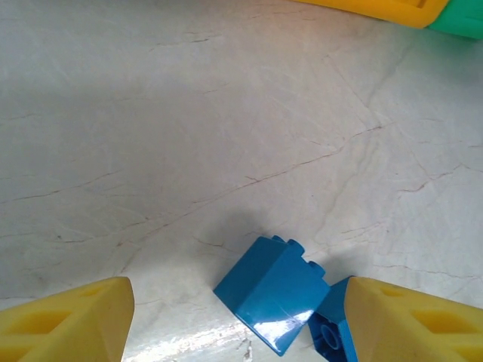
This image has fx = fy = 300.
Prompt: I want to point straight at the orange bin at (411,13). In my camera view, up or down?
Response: up

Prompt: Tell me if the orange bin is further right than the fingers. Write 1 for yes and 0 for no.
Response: 1

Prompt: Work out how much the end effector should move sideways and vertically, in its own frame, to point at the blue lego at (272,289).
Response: right 1.5 centimeters, then down 2.5 centimeters

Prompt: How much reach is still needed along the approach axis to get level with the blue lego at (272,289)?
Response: 2.6 centimeters

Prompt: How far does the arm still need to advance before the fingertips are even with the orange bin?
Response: 12.0 centimeters

